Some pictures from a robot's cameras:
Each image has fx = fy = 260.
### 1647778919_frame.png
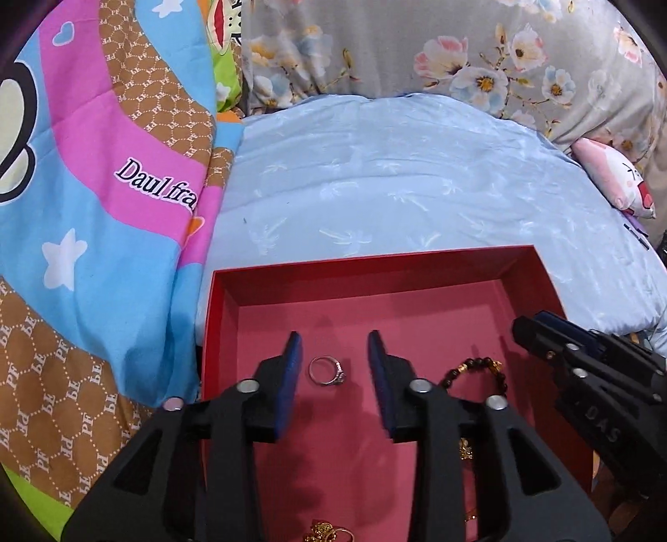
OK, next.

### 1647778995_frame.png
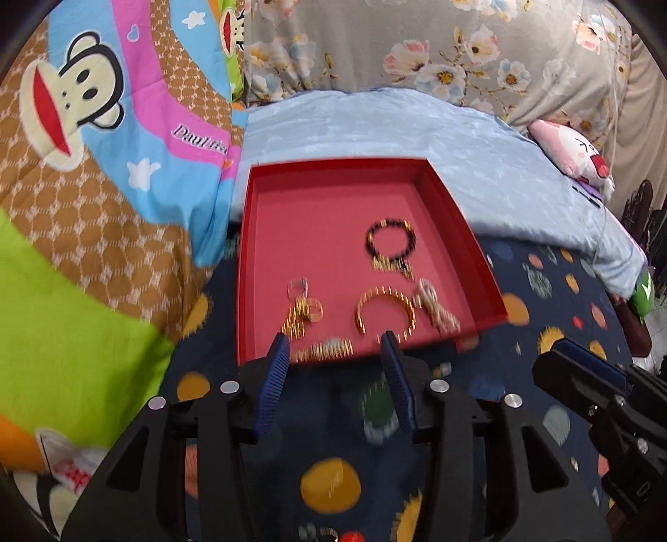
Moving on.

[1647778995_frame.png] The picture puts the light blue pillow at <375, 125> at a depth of 615 mm.
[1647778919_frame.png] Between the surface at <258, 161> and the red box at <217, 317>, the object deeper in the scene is the surface at <258, 161>.
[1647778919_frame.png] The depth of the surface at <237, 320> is 176 mm.
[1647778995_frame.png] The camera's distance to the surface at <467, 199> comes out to 365 mm.
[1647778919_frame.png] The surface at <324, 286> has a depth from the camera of 175 mm.
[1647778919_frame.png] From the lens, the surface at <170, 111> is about 260 mm away.
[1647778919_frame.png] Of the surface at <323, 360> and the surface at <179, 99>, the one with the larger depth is the surface at <179, 99>.
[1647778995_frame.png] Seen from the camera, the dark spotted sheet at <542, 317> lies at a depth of 249 mm.
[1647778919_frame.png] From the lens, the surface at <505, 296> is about 190 mm away.
